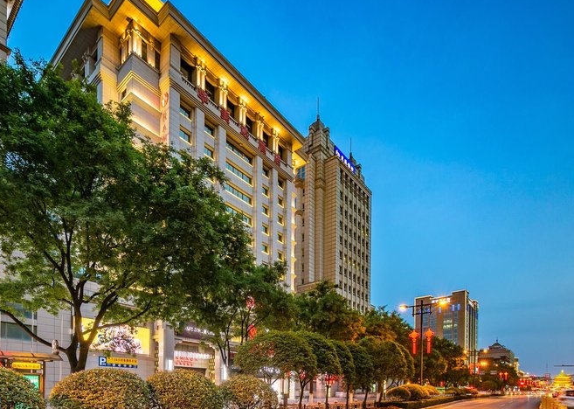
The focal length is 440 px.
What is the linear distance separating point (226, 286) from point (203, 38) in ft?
129

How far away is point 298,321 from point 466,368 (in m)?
56.4

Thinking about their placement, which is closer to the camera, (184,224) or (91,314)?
(184,224)

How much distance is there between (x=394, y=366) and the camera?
94.1ft

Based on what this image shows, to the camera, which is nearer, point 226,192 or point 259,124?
point 226,192

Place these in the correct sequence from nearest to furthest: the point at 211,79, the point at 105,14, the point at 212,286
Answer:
the point at 212,286, the point at 105,14, the point at 211,79

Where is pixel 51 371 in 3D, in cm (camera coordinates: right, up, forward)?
(-1620, -1150, 3134)

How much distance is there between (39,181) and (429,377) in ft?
196

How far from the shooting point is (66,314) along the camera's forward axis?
3323 cm

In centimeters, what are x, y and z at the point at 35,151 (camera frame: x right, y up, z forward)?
(-697, 147, 1254)

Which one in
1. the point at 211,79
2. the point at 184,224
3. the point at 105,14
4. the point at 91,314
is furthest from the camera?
the point at 211,79

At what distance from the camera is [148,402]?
1251cm

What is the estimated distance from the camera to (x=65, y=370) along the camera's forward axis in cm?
3271

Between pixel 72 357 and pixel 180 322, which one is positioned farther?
pixel 180 322

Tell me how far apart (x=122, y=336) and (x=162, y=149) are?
980 cm

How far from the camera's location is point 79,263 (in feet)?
52.5

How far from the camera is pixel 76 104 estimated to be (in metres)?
13.9

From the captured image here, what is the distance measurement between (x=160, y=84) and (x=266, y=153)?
18.6 m

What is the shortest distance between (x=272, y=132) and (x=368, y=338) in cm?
4111

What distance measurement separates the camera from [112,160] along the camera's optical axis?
535 inches

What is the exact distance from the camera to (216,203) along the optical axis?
16.8m

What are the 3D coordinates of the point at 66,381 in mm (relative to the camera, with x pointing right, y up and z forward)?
(-5527, -4444, 11445)

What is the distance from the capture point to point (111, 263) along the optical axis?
48.6 ft
